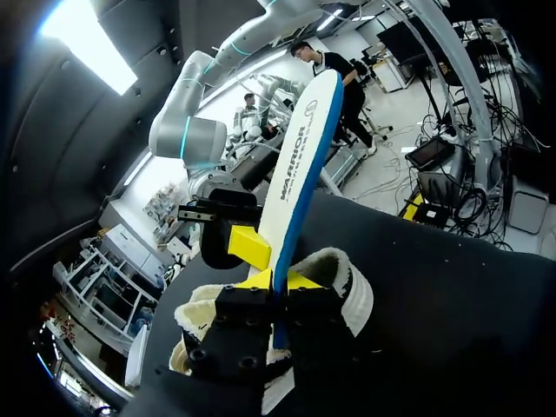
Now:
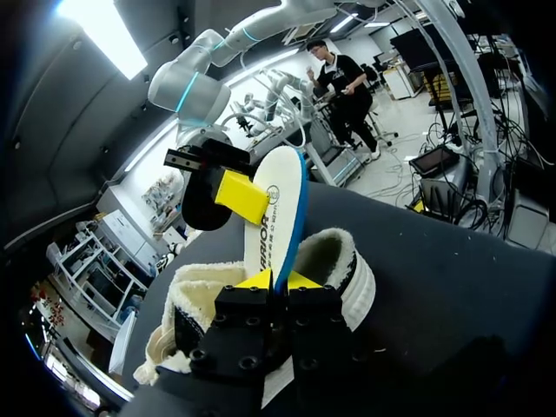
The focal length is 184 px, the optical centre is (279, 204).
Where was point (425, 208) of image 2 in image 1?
[424, 201]
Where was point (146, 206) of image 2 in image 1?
[148, 218]
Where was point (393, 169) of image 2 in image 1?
[391, 163]
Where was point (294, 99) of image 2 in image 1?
[287, 101]
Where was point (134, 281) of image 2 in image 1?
[142, 294]
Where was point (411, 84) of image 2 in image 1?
[401, 75]
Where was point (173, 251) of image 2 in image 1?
[179, 262]
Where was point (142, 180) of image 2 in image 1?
[141, 192]
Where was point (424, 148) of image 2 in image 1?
[419, 139]
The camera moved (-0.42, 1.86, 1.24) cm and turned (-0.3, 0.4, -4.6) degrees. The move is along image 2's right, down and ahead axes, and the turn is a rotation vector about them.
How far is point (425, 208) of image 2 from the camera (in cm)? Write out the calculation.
In image 1: (424, 201)
Lens distortion: too large to triangulate
Estimated depth ~ 78.9 cm
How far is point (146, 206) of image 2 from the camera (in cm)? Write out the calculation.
In image 1: (148, 218)
Lens distortion: too large to triangulate
Estimated depth ~ 376.6 cm
